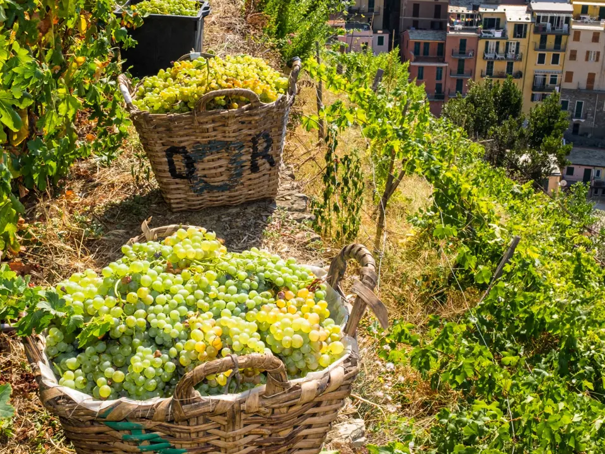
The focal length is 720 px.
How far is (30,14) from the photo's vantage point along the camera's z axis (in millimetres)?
2758

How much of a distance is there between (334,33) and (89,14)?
15.3 feet

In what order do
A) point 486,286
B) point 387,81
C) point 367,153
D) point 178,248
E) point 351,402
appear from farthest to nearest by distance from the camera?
1. point 387,81
2. point 367,153
3. point 486,286
4. point 351,402
5. point 178,248

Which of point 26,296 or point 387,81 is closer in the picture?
point 26,296

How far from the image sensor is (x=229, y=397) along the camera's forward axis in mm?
1525

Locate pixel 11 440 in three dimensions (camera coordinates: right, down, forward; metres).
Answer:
(-0.85, 0.62, 2.08)

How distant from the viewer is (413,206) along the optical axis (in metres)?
4.52

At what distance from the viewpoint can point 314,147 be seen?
4.50 metres

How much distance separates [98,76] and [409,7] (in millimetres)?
29256

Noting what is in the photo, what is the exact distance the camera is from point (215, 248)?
77.2 inches

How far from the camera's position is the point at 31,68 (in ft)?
7.68

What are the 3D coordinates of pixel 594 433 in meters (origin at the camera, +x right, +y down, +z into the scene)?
(0.93, 0.66, 2.29)

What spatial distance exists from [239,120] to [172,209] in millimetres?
571

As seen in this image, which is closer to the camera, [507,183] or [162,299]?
[162,299]

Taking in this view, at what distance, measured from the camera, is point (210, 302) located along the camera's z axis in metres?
1.82

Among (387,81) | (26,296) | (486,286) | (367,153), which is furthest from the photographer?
(387,81)

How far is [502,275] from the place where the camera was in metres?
3.01

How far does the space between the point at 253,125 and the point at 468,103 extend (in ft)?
56.9

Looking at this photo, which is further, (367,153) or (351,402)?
(367,153)

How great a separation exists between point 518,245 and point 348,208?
850 millimetres

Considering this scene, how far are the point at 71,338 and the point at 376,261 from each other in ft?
6.25

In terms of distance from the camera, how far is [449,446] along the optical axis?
7.15 ft

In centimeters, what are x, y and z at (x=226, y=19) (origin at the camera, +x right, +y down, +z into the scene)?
(-68, -184, 638)
